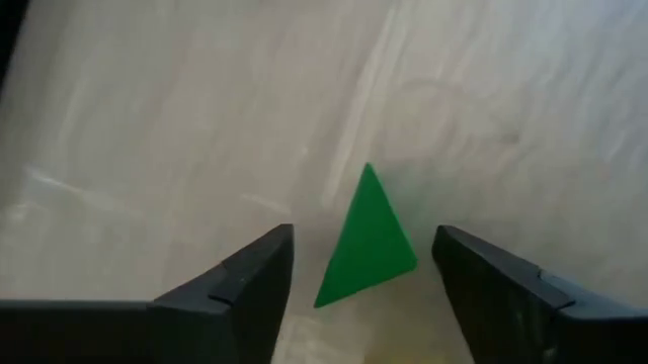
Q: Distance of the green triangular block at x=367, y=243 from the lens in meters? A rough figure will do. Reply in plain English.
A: The green triangular block at x=367, y=243 sits about 0.09 metres away.
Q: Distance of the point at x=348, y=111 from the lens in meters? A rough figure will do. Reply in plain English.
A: The point at x=348, y=111 sits about 0.12 metres away.
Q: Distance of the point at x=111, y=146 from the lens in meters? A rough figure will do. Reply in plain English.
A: The point at x=111, y=146 sits about 0.13 metres away.
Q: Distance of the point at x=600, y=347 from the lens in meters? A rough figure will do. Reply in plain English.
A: The point at x=600, y=347 sits about 0.05 metres away.
